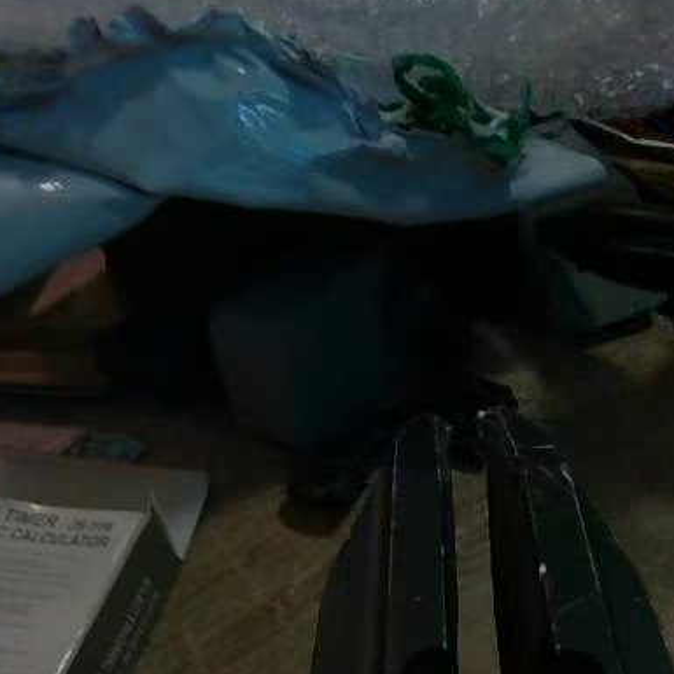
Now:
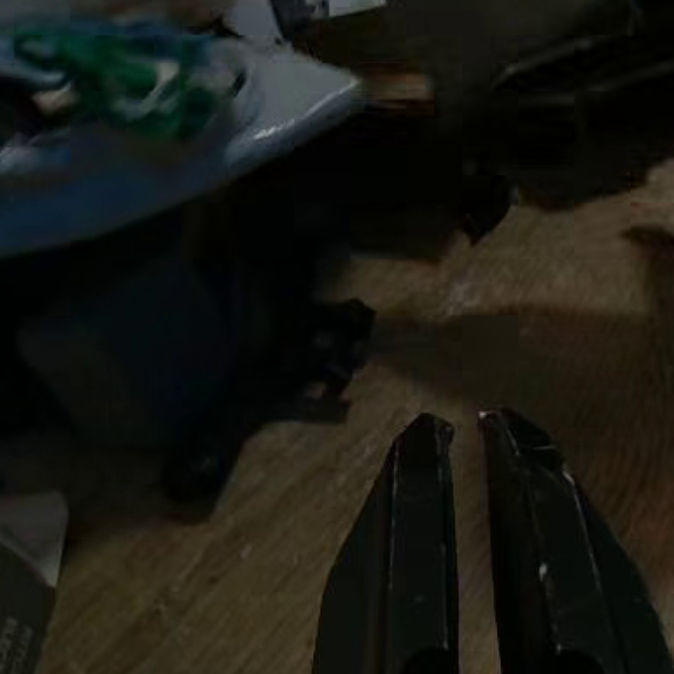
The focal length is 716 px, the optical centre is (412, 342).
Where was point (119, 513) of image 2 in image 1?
[251, 508]
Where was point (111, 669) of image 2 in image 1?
[222, 651]
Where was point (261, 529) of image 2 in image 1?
hidden
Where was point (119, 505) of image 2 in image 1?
[252, 500]
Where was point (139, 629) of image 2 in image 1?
[253, 621]
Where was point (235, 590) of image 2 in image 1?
hidden
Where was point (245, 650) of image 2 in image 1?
hidden
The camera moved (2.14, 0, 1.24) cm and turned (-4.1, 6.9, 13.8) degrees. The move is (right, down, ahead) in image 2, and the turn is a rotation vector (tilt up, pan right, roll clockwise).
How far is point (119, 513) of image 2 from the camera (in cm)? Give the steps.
Same point in image 1: (251, 508)
Lens distortion: small
With the camera's turn undone = (251, 508) rotated by (4.1, -6.9, -13.8) degrees = (201, 504)
Disparity in x = 201 - 119 = 82 px
Pixels from centre = 201 - 412 = -211 px
Depth = (focal length · move right - pixels from centre · move ahead) / disparity = (716 · 2.14 - (-211) · 1.24) / 82 = (1532.24 - (-261.64)) / 82 = 1793.88 / 82 = 21.9 cm
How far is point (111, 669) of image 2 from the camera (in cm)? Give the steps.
Same point in image 1: (222, 651)
Lens distortion: small
With the camera's turn undone = (222, 651) rotated by (4.1, -6.9, -13.8) degrees = (209, 648)
Disparity in x = 209 - 111 = 98 px
Pixels from centre = 209 - 412 = -203 px
Depth = (focal length · move right - pixels from centre · move ahead) / disparity = (716 · 2.14 - (-203) · 1.24) / 98 = (1532.24 - (-251.72)) / 98 = 1783.96 / 98 = 18.2 cm
